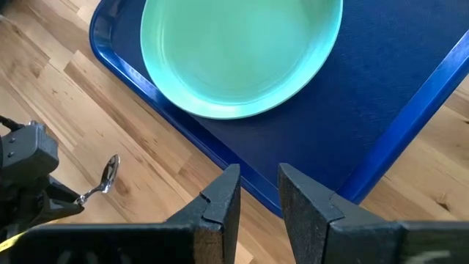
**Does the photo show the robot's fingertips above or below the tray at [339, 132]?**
below

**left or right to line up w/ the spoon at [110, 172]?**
left

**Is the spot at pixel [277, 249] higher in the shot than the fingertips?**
no

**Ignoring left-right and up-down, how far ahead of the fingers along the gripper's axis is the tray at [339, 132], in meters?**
around 0.162 meters

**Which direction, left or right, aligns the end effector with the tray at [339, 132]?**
right

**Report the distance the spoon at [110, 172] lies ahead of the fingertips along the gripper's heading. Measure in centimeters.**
around 20.8 centimeters

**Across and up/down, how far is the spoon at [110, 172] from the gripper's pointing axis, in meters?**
left 0.200 meters, down 0.121 meters

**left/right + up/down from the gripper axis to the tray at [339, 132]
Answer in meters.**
right 0.106 meters, down 0.040 meters

